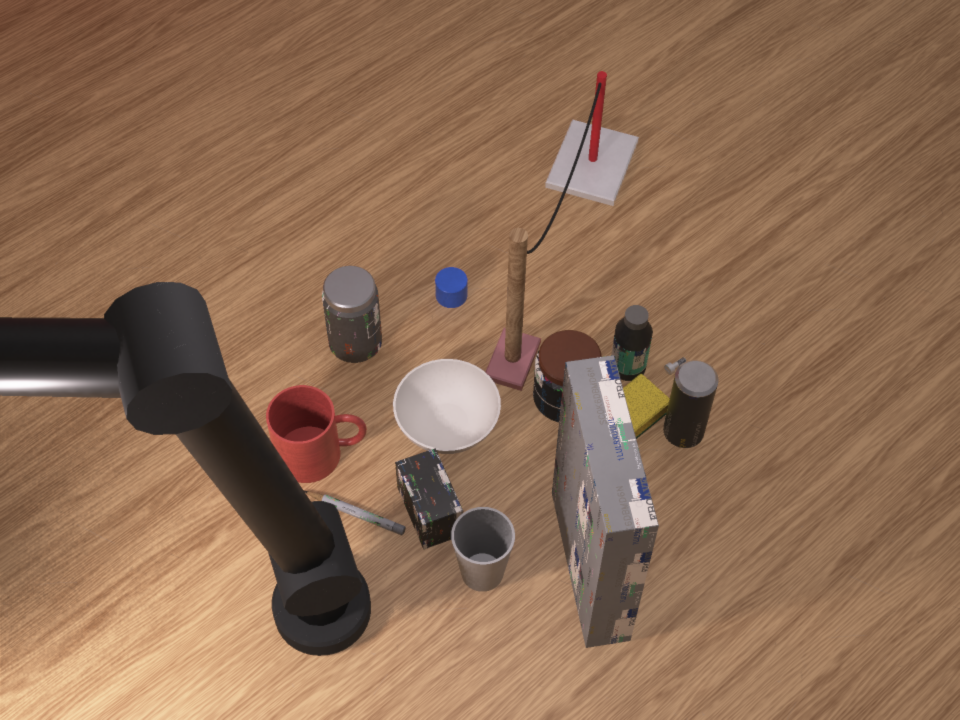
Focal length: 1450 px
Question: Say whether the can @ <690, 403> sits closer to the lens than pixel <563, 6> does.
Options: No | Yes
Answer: Yes

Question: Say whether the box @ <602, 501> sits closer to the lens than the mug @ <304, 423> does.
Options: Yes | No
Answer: Yes

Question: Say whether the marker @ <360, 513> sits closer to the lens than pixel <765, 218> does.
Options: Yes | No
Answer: Yes

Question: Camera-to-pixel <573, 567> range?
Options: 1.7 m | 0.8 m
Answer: 1.7 m

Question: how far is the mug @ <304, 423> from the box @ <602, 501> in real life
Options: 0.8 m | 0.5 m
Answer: 0.5 m

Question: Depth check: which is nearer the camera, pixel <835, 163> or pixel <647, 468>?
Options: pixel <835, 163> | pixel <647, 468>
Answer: pixel <647, 468>

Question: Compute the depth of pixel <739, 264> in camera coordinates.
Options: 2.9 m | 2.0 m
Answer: 2.0 m

